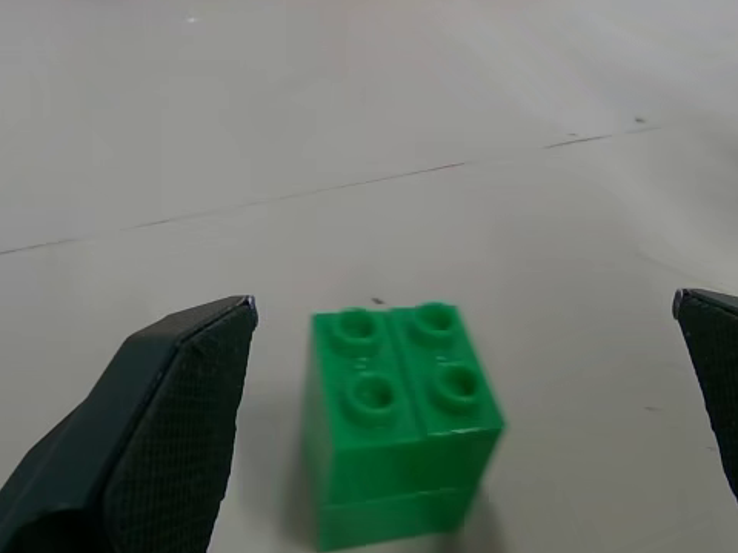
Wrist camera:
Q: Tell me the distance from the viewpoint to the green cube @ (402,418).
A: Around 4.5 inches.
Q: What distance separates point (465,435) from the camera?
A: About 4.4 inches.
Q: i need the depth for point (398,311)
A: It's roughly 5.3 inches from the lens.
